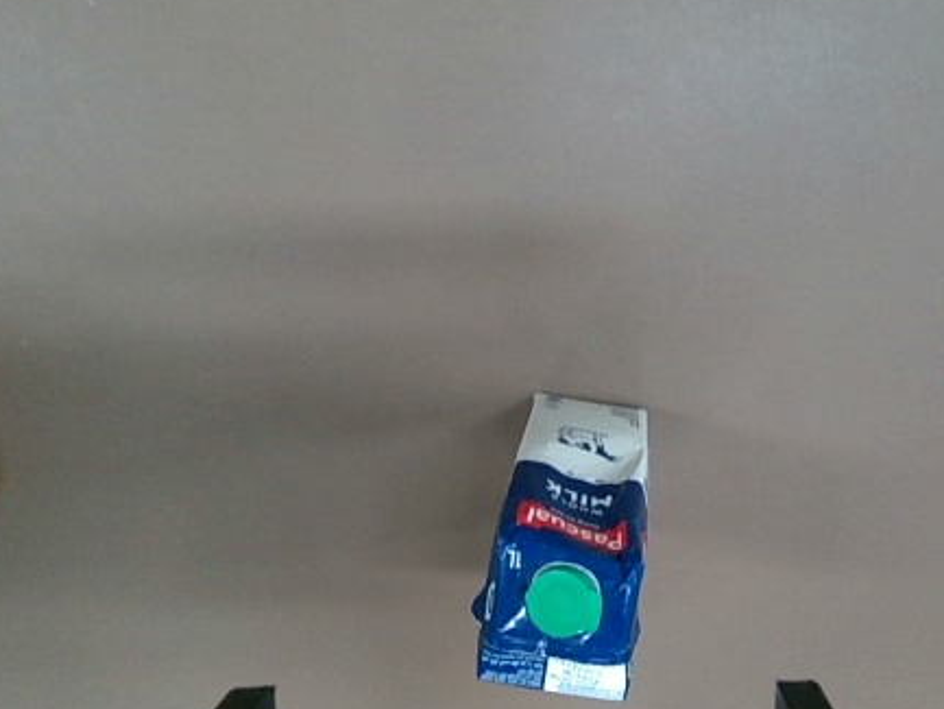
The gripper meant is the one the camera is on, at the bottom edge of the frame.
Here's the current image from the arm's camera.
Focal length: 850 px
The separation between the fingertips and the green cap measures 21.3 centimetres.
